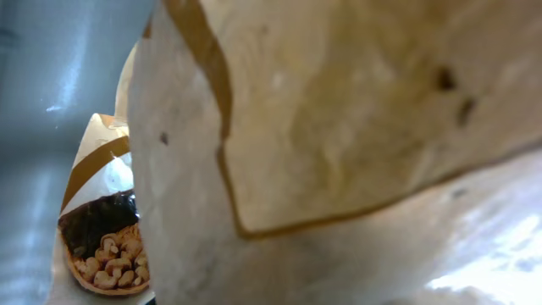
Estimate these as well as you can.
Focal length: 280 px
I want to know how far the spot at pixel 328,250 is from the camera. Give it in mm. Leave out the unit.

54

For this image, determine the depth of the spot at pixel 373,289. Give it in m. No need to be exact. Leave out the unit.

0.05

